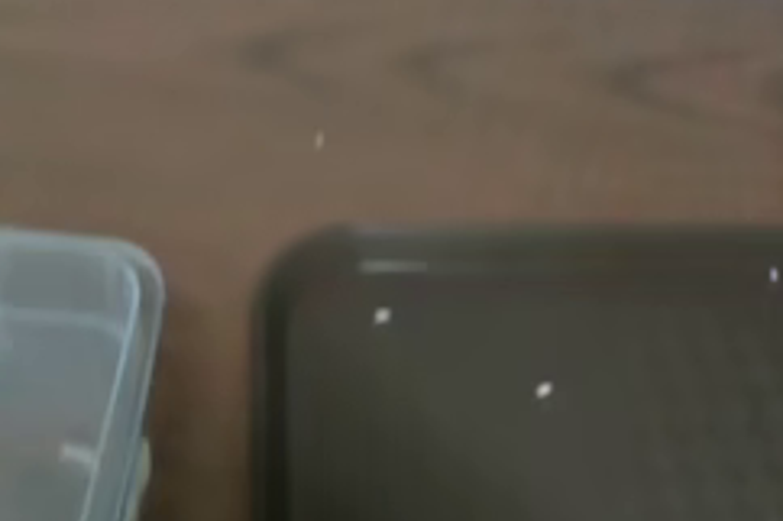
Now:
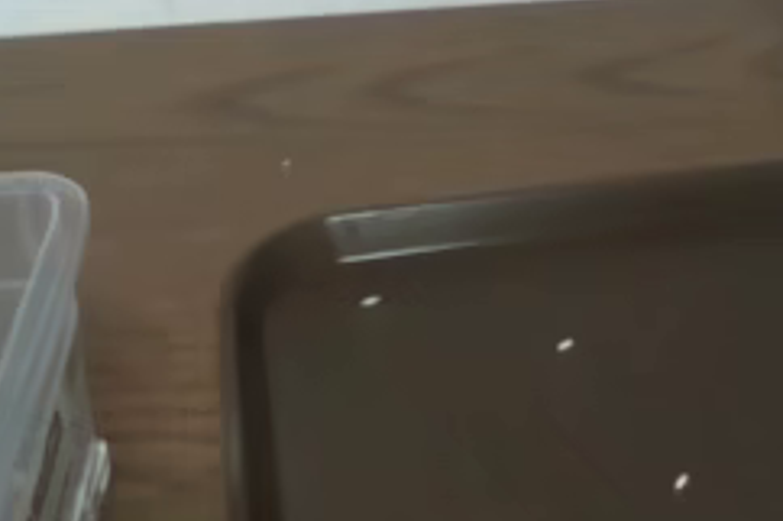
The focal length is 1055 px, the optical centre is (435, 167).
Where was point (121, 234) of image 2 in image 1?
[164, 201]
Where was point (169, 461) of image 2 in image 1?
[196, 455]
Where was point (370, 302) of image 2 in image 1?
[382, 317]
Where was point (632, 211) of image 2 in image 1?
[624, 253]
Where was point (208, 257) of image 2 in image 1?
[242, 240]
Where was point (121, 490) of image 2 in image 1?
[156, 483]
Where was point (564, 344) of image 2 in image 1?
[542, 389]
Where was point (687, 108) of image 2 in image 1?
[694, 134]
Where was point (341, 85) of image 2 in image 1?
[378, 53]
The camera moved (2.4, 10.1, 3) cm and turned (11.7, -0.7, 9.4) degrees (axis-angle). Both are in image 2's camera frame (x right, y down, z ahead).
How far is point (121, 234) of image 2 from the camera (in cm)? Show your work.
Match in image 1: (164, 201)
Lens distortion: small
Corrected for the turn = (164, 201) rotated by (-11.7, 0.7, -9.4) degrees = (197, 465)
Shift in y = 465 - 234 = 231 px
Pixels from centre = 465 - 167 = 298 px
Depth = (focal length * move down - pixels from centre * move ahead) / shift = (1055 * 10.1 - 298 * 3) / 231 = (10655.5 - 894) / 231 = 9761.5 / 231 = 42.3 cm
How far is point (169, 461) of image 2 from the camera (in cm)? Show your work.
Match in image 1: (196, 455)
Lens distortion: small
Corrected for the turn = (196, 455) rotated by (-11.7, 0.7, -9.4) degrees = (263, 740)
Shift in y = 740 - 461 = 279 px
Pixels from centre = 740 - 167 = 573 px
Depth = (focal length * move down - pixels from centre * move ahead) / shift = (1055 * 10.1 - 573 * 3) / 279 = (10655.5 - 1719) / 279 = 8936.5 / 279 = 32.0 cm
